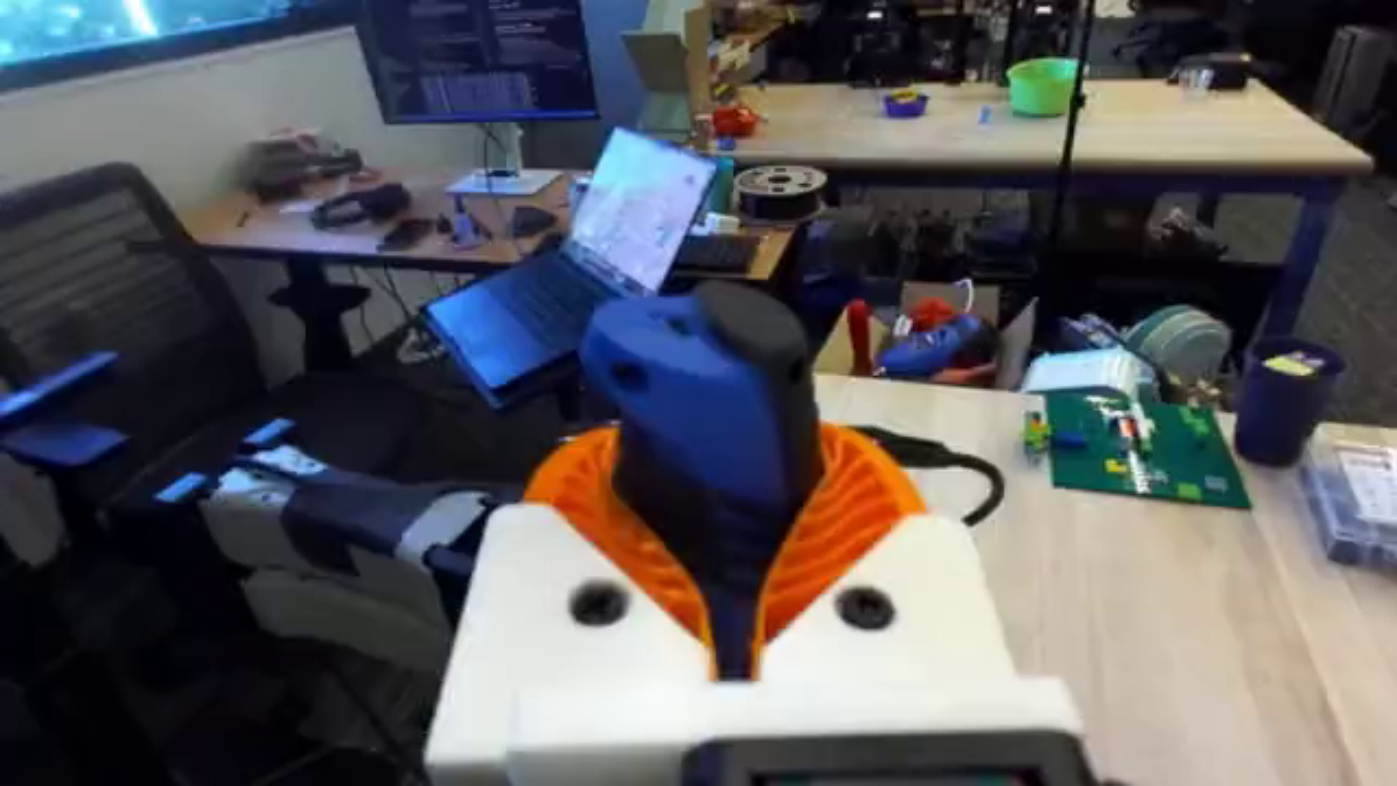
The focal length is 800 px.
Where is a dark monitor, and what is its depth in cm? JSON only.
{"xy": [476, 62], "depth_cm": 183.4}
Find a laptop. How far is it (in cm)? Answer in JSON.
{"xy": [507, 326], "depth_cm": 109.9}
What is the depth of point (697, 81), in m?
2.213
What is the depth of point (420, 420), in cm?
180.7
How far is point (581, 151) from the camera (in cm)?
263.9
